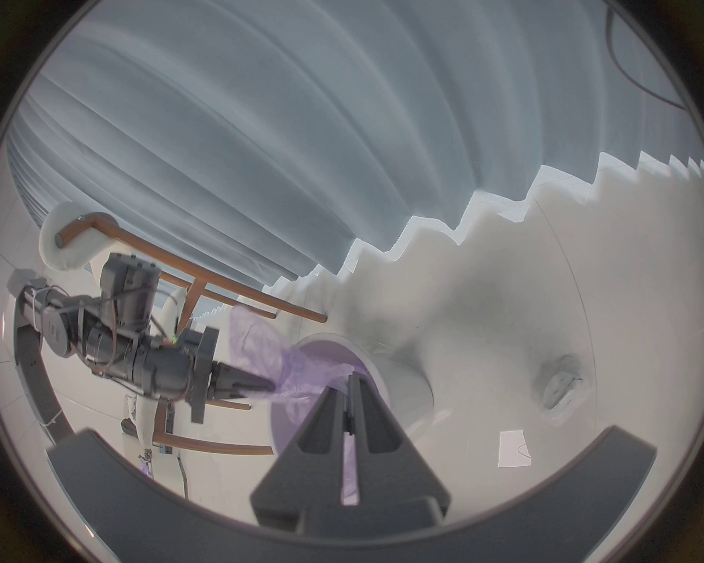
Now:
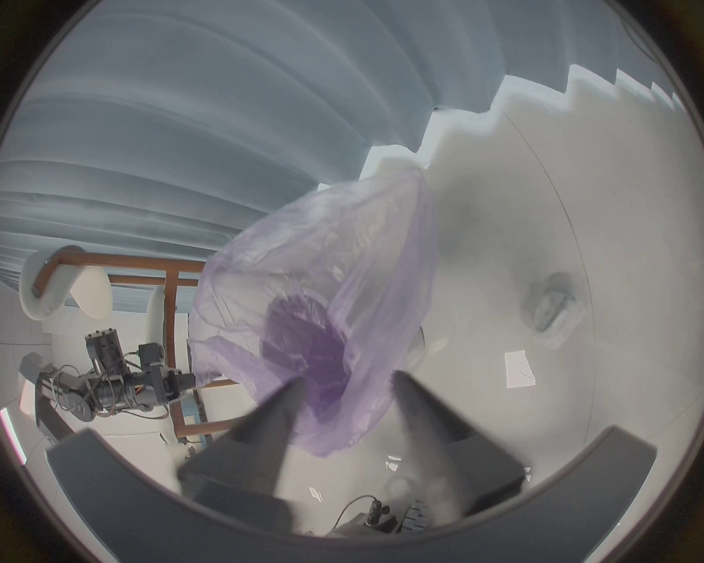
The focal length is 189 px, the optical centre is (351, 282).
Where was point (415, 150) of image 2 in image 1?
[453, 226]
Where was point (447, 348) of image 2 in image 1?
[454, 418]
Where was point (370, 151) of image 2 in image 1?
[410, 219]
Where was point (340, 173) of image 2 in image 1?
[380, 233]
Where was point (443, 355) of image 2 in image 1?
[448, 425]
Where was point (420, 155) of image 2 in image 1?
[456, 232]
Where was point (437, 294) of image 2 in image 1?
[453, 364]
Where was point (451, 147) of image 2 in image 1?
[484, 228]
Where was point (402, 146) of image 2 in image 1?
[441, 221]
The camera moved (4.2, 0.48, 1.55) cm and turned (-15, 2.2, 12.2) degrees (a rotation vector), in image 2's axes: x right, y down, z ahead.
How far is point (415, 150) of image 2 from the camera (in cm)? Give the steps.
In image 1: (453, 226)
Lens distortion: too large to triangulate
Depth by eye: about 36.3 cm
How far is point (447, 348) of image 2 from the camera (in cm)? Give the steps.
In image 1: (454, 418)
Lens distortion: too large to triangulate
Depth by eye: about 32.4 cm
